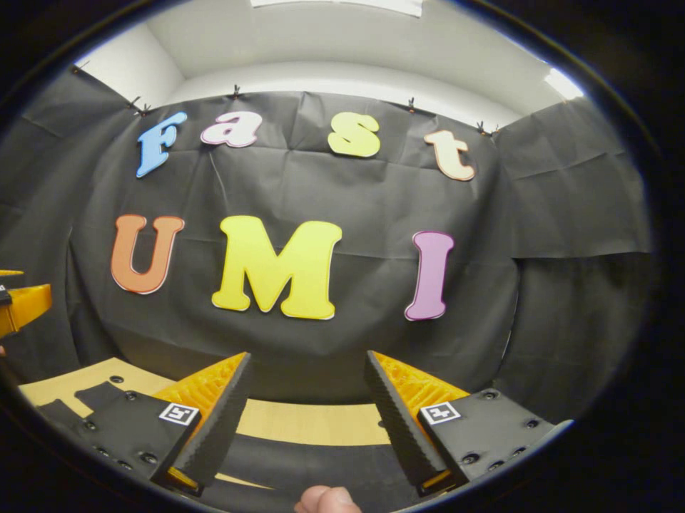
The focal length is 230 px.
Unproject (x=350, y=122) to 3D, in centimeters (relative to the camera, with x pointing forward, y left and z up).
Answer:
(71.4, -5.1, 56.5)

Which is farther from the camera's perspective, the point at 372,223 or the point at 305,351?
the point at 372,223

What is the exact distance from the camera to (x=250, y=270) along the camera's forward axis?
0.557 meters

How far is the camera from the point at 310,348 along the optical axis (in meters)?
0.560

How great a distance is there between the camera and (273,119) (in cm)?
65.9

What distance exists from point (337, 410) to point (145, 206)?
95.9 centimetres

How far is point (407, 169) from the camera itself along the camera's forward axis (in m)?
0.723

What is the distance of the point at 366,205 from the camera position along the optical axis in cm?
65.8

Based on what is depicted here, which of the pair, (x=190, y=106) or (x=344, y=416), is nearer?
(x=344, y=416)

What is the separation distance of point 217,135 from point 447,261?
2.991ft

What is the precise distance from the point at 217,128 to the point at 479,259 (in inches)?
41.72

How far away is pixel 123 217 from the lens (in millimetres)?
484

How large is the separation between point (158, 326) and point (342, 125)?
97.2cm

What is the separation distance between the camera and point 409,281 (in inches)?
25.21

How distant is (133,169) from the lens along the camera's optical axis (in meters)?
0.499

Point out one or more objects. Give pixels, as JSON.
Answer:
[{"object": "dark band", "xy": [307, 463]}]

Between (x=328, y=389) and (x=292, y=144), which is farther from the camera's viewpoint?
(x=292, y=144)

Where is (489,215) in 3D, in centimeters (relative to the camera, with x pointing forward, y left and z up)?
(73.4, -56.9, 17.8)
